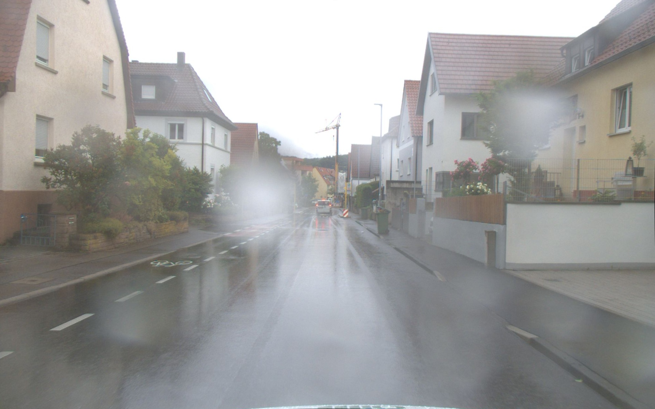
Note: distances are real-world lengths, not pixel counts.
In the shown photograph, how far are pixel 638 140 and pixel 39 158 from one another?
17539mm

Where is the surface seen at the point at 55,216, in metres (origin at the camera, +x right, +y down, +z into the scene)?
(-7.35, 0.38, 14.61)

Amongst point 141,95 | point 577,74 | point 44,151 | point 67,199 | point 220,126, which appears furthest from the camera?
point 220,126

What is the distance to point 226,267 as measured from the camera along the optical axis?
136ft

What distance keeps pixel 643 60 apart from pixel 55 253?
16.6 metres

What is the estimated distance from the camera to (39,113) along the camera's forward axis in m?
16.6

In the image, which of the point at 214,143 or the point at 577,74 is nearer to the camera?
the point at 577,74

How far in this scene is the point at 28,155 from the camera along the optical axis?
52.3 feet

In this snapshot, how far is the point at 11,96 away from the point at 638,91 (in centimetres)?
1724

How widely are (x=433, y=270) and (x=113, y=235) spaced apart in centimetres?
939

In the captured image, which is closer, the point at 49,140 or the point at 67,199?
the point at 67,199

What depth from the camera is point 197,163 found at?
38339 mm

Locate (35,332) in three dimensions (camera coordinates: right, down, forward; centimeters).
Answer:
(-886, 372, 1640)

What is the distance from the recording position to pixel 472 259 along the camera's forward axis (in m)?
14.0

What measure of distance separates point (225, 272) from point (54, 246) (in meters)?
31.4

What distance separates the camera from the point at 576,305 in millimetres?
8036

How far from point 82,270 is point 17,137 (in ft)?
19.5

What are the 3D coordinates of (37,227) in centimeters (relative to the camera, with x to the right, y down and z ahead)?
(-882, 76, 1642)

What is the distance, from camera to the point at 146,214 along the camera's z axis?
2140 centimetres

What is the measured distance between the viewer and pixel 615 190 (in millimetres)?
15369

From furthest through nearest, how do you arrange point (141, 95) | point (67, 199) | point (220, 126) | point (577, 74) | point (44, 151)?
1. point (220, 126)
2. point (141, 95)
3. point (577, 74)
4. point (44, 151)
5. point (67, 199)

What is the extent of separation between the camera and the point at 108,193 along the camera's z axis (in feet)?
54.1

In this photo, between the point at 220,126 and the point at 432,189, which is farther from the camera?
the point at 220,126
